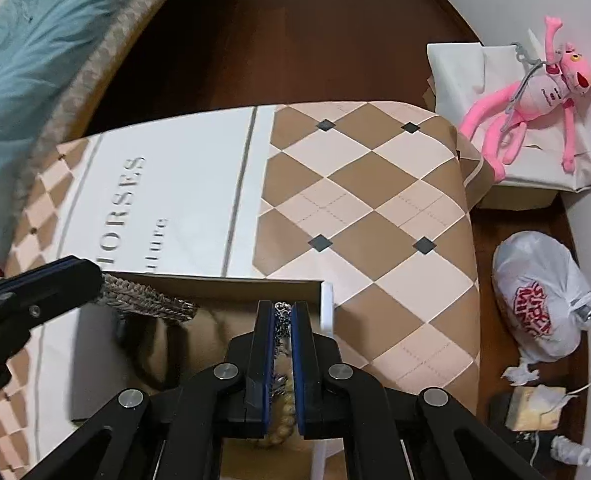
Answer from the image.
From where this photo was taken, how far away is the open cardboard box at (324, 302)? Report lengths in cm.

It's 15.5 centimeters away.

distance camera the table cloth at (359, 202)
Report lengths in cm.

It's about 25.0 centimeters away.

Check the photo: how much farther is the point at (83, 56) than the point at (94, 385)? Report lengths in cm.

27.3 centimeters more distance.

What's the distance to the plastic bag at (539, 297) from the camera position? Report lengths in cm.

Roughly 42.2 centimeters.

